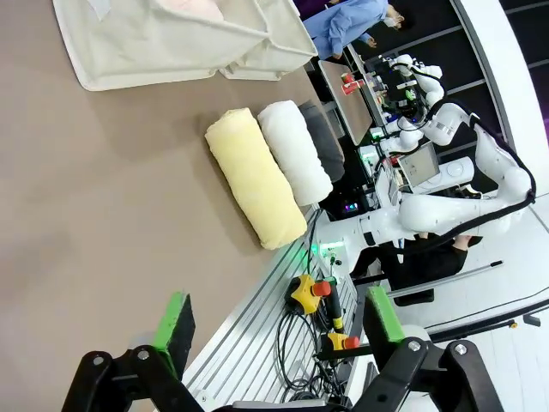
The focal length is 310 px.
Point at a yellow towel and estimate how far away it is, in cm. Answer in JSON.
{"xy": [262, 190], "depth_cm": 44.3}
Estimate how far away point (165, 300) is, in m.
0.309
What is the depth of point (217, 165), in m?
0.457
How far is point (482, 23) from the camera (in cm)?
285.6
